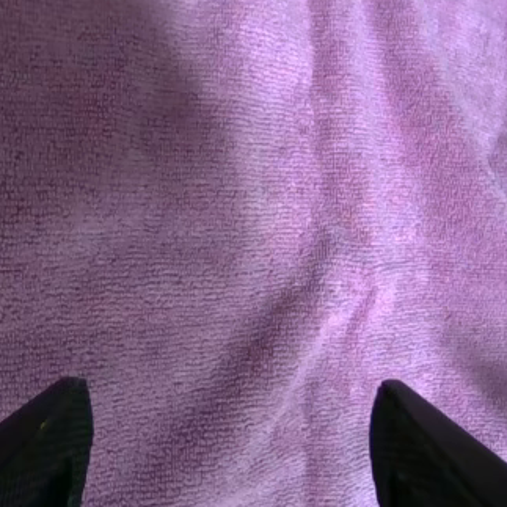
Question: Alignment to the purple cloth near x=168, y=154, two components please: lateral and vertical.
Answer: 1.9 centimeters left, 1.9 centimeters up

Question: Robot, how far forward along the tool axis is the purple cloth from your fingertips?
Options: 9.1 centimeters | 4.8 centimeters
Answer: 9.1 centimeters

